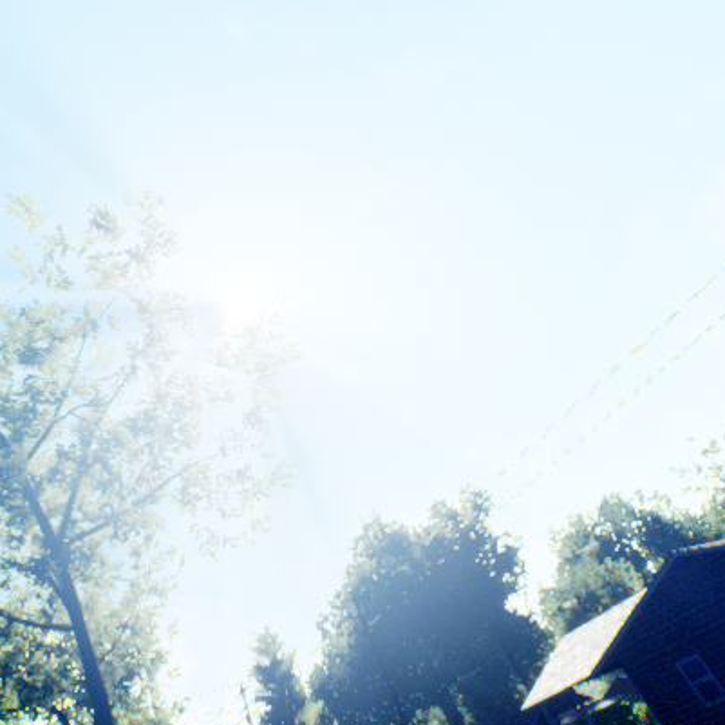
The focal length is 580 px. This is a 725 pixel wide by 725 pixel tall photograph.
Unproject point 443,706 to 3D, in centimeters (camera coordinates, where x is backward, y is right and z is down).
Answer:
(-7318, 927, 4252)

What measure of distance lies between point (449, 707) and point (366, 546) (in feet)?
68.9

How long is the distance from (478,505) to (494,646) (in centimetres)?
1655

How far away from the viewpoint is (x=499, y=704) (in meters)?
76.6

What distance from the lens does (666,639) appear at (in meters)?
24.9

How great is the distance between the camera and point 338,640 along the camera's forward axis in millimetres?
71552

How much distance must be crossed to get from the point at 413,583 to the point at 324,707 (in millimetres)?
20413

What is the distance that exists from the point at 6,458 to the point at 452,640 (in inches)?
2650

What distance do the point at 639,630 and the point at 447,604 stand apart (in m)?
42.8

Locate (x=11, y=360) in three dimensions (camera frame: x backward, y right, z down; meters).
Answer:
(-17.30, -11.41, 0.02)

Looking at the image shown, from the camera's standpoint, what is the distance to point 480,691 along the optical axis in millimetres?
76656

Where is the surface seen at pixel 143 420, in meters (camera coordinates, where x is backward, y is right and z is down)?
(-17.87, -7.17, 1.95)

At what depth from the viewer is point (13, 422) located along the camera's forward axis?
15595 mm

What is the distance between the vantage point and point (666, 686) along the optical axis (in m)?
24.8

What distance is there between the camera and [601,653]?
26.1 m

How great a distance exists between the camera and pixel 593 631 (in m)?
30.6

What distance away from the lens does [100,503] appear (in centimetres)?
2242

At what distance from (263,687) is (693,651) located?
188 ft
